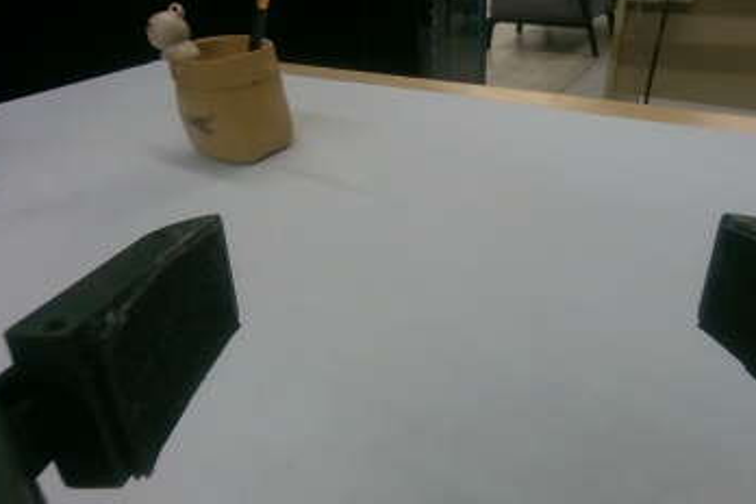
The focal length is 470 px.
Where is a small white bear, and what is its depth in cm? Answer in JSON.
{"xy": [168, 27], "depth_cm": 32.0}
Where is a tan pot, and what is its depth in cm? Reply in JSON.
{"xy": [233, 109], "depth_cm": 33.2}
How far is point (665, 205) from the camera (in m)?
0.278
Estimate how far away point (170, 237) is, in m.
0.079
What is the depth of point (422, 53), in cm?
162.5
